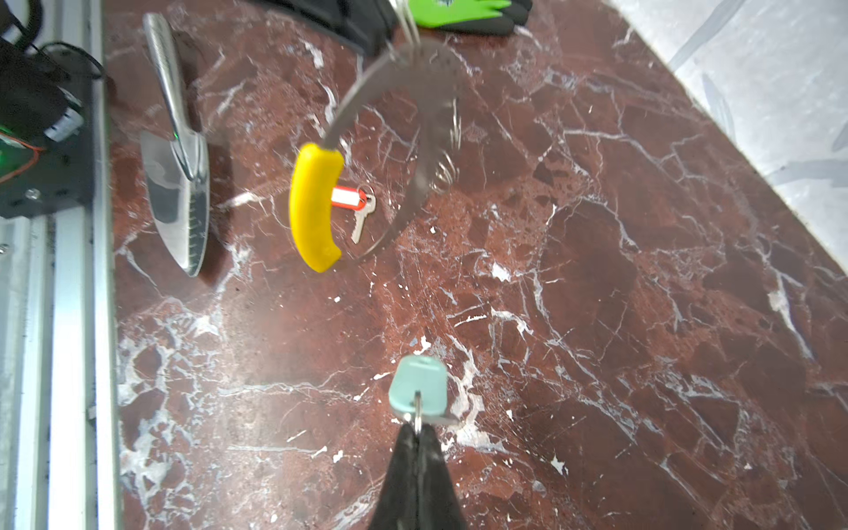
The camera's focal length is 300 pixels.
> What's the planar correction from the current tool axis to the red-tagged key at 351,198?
left: 0.060 m; up: 0.009 m
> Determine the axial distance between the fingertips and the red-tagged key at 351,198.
0.244 m
